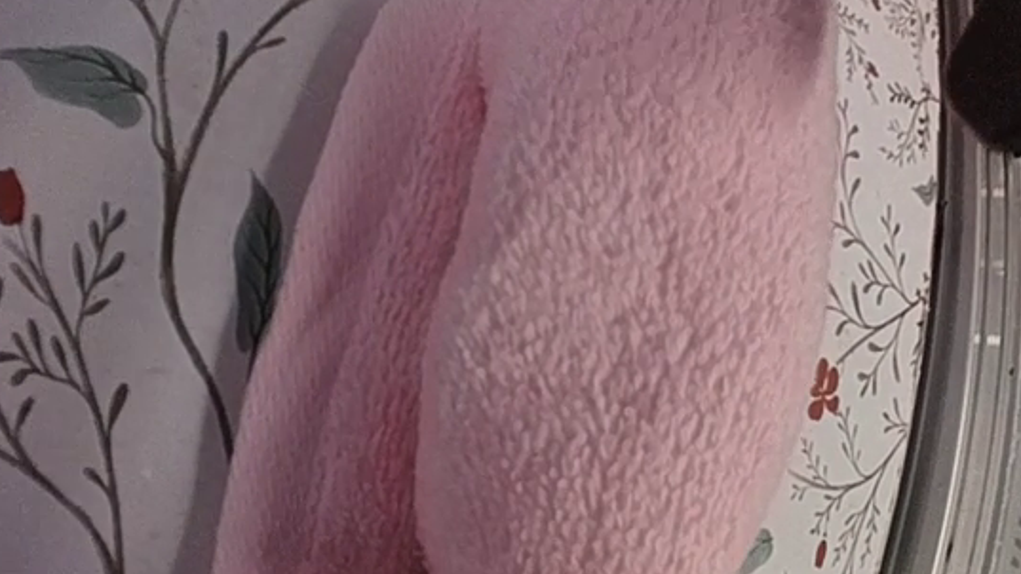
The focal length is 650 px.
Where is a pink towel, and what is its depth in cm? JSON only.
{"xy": [624, 339], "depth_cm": 7.2}
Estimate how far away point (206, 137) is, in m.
0.096
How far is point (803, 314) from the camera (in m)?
0.078
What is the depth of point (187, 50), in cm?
9.5
